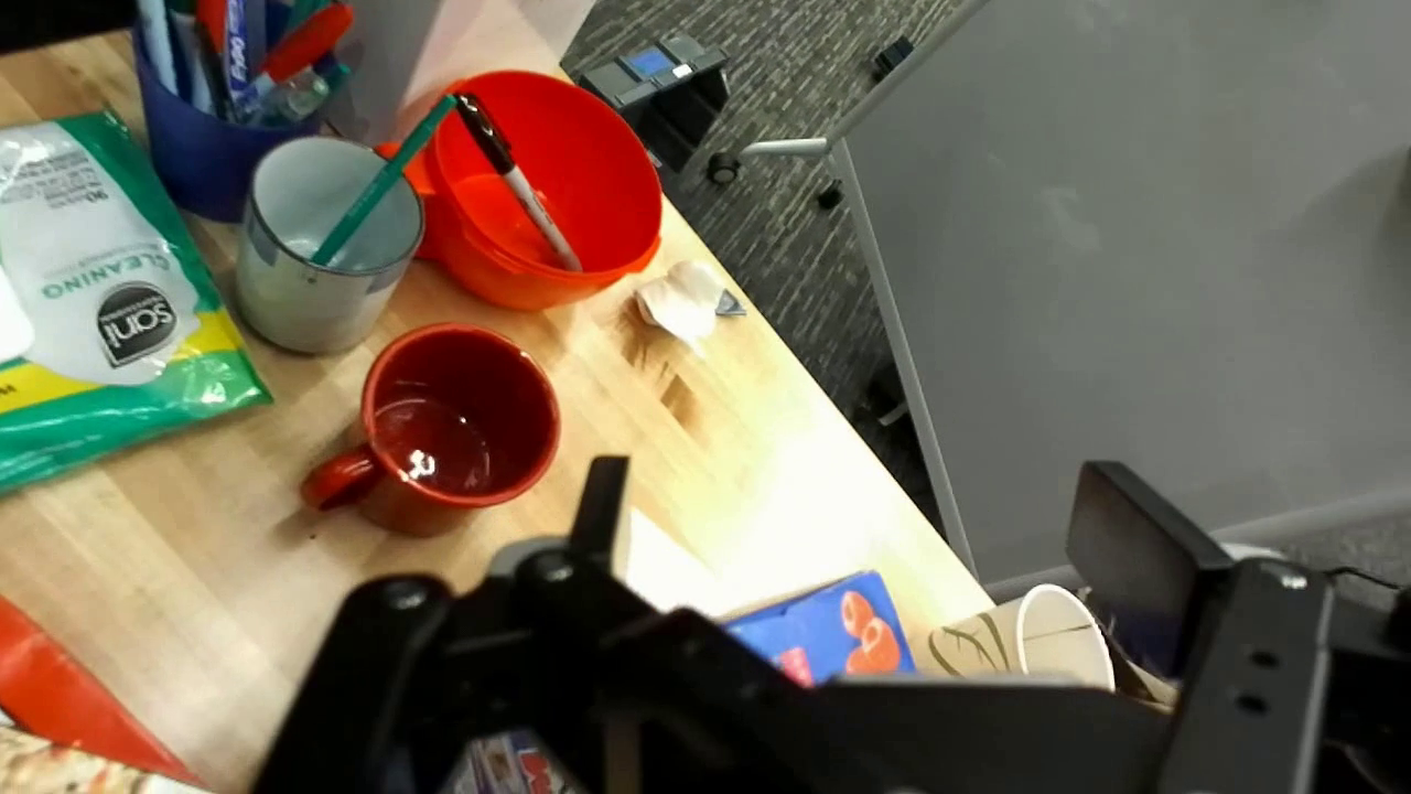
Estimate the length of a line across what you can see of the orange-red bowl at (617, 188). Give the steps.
Actual size ≈ 14.6 cm
Edge pixels: (486, 303), (590, 93)
Apparent size = √((590 − 486)² + (303 − 93)²) = 234 px
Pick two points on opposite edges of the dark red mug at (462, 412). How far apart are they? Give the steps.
Actual size ≈ 10.8 cm
Edge pixels: (393, 531), (505, 340)
Apparent size = √((505 − 393)² + (531 − 340)²) = 221 px
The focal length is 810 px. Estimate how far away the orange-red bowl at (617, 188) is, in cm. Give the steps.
Depth = focal length × actual size / apparent size = 810 × 14.6 / 234 = 50.5 cm
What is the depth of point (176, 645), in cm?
34.7
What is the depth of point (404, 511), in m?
0.37
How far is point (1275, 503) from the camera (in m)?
1.25
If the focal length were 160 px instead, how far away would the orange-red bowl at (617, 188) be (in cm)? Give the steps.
Depth = focal length × actual size / apparent size = 160 × 14.6 / 234 = 10.0 cm
